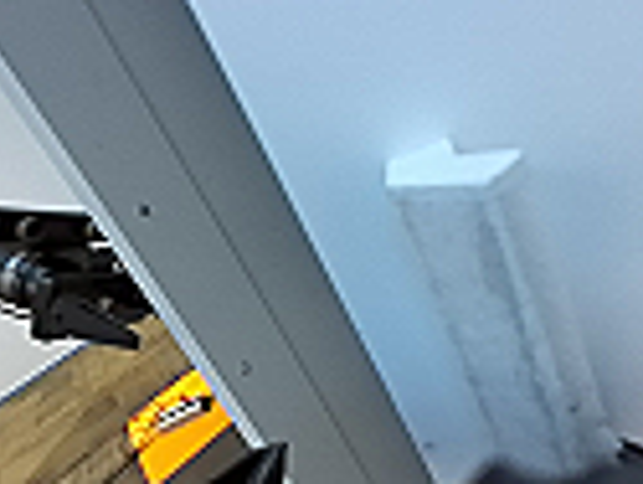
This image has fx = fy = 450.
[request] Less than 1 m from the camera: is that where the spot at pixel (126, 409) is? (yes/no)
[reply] no
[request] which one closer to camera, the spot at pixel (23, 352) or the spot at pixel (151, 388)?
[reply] spot at pixel (23, 352)
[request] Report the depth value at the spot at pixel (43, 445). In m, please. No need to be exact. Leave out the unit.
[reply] 2.3
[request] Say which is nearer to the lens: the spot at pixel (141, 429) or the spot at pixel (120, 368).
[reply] spot at pixel (141, 429)
